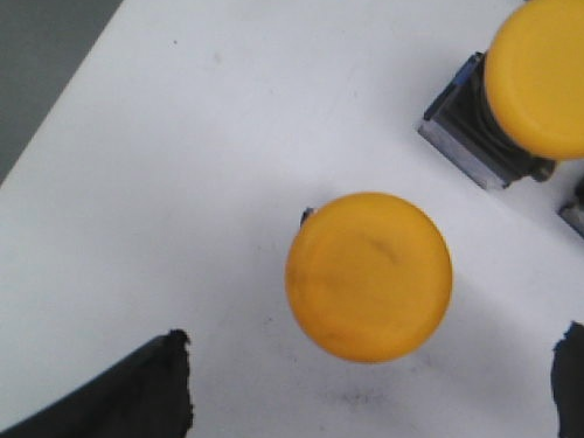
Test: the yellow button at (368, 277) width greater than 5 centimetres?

no

